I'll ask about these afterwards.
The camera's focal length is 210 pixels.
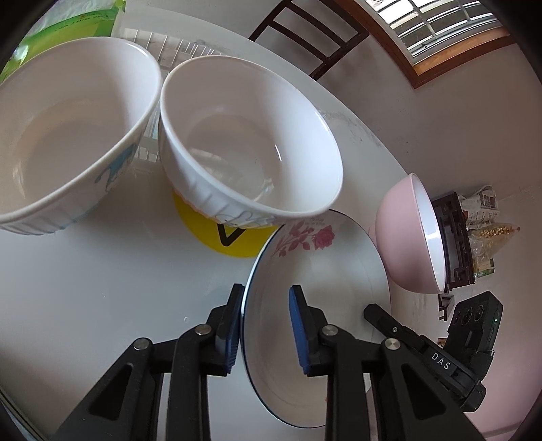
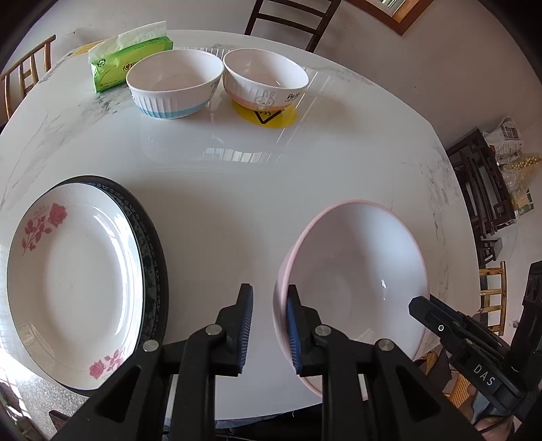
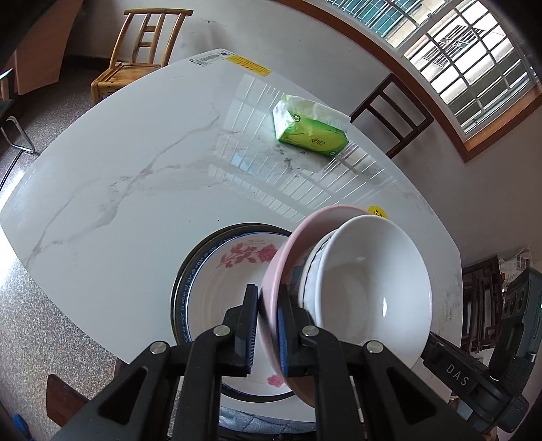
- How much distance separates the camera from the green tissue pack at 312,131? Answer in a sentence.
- The green tissue pack at 312,131 sits about 33.4 centimeters away.
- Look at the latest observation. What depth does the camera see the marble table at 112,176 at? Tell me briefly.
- Maybe 20.8 centimeters.
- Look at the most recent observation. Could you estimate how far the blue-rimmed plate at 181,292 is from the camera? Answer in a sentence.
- The depth is 17.4 centimeters.
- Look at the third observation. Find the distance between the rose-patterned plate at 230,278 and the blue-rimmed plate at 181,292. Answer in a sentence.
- I get 4.9 centimeters.
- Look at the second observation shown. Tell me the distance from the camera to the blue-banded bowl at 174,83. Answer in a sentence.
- It's about 19.1 centimeters away.
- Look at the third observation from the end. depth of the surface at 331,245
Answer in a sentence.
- It's roughly 18.2 centimeters from the lens.
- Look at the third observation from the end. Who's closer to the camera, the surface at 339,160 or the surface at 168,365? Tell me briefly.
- The surface at 168,365.
